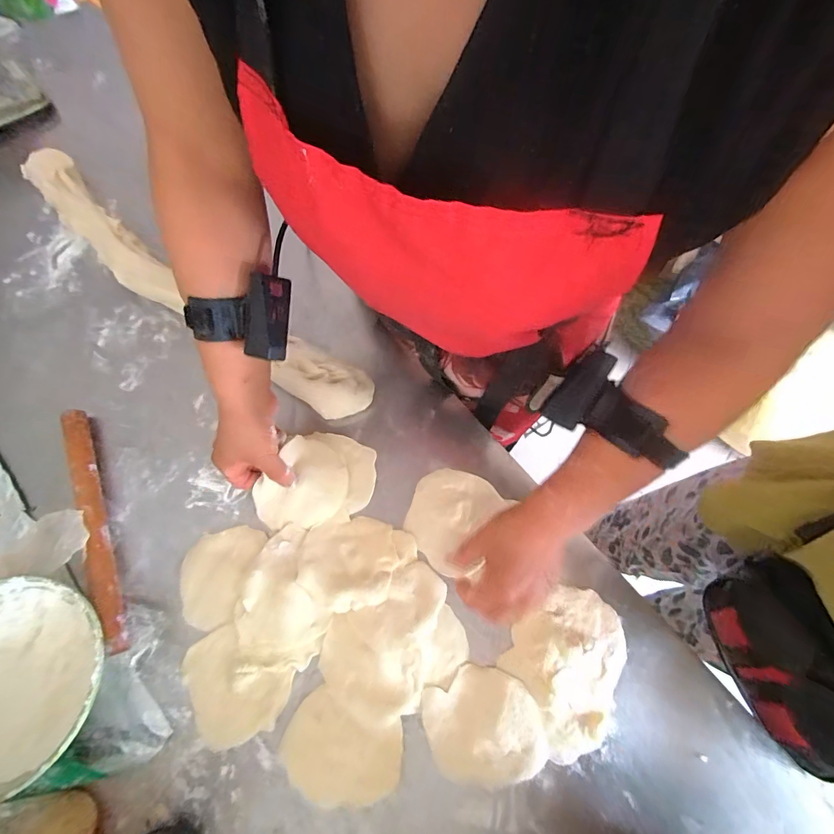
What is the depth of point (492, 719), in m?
0.390
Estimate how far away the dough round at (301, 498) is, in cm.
46.8
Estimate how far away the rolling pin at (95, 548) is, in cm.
45.4
